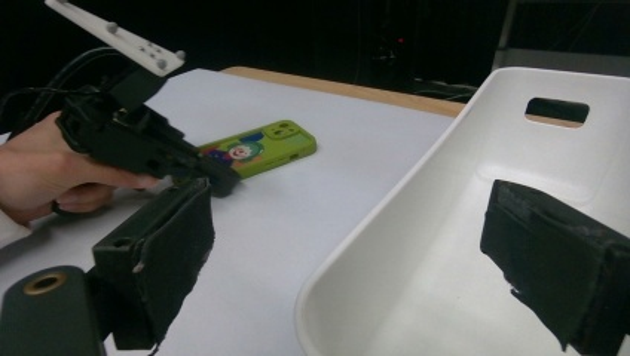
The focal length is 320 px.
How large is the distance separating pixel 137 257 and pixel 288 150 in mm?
287

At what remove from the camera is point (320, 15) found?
1.457 m

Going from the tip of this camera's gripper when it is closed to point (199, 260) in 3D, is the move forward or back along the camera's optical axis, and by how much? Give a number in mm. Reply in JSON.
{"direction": "back", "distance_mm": 26}

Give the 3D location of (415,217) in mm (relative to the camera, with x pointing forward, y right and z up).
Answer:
(174, 54, -22)

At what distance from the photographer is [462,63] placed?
1.886 meters

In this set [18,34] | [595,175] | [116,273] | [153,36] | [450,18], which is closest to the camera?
[116,273]

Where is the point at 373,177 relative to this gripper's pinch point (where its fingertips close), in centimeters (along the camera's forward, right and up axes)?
(19.9, 4.8, 0.6)

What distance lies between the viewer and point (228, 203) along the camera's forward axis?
294 millimetres

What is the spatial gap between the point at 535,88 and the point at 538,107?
184.9cm

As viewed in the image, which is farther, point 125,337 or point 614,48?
point 614,48

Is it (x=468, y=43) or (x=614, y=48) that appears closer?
(x=614, y=48)

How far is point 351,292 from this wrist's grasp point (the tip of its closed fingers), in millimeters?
45

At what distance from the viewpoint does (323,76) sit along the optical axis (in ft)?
5.343

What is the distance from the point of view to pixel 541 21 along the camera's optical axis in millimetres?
1456

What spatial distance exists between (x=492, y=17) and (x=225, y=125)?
1810 mm

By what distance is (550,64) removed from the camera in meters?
1.376

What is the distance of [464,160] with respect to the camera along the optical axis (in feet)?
0.788

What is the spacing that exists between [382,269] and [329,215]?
0.119 meters

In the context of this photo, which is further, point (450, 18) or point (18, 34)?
point (450, 18)

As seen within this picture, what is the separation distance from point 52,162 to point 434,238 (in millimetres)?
282

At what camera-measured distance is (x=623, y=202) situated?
22.6 centimetres

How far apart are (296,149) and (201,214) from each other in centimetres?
26.1

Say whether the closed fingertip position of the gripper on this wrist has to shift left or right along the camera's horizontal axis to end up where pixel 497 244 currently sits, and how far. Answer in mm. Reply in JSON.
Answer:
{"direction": "right", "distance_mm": 41}

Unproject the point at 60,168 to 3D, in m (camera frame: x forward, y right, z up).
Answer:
(0.235, -0.187, 0.006)

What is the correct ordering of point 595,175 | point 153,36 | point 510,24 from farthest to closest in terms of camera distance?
point 510,24, point 153,36, point 595,175

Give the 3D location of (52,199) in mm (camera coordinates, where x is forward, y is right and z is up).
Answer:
(259, -211, -18)

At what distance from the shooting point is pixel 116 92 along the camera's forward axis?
23.5 cm
